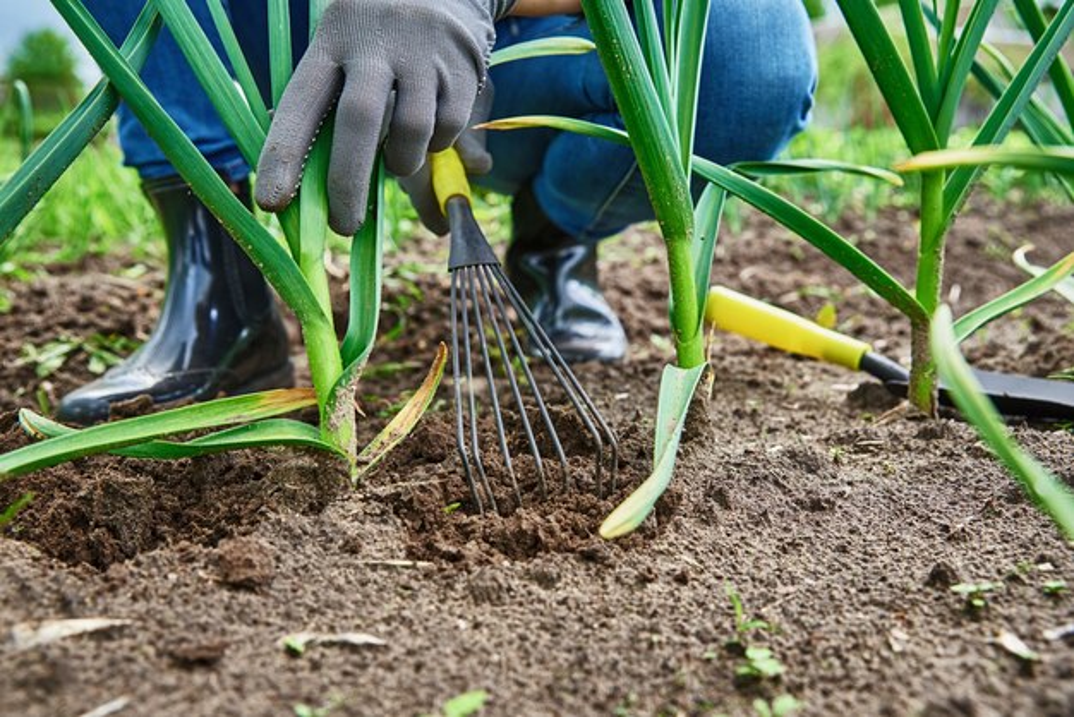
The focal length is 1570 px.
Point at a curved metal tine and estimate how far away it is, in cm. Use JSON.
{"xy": [470, 393], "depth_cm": 84.7}
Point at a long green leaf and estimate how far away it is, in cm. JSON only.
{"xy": [757, 201], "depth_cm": 91.4}
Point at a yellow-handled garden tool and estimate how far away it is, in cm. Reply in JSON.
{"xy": [505, 359], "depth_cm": 89.4}
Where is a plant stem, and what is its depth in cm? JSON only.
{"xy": [927, 292], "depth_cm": 98.4}
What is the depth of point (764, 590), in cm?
79.6
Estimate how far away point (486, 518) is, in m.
0.844
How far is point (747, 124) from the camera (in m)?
1.160
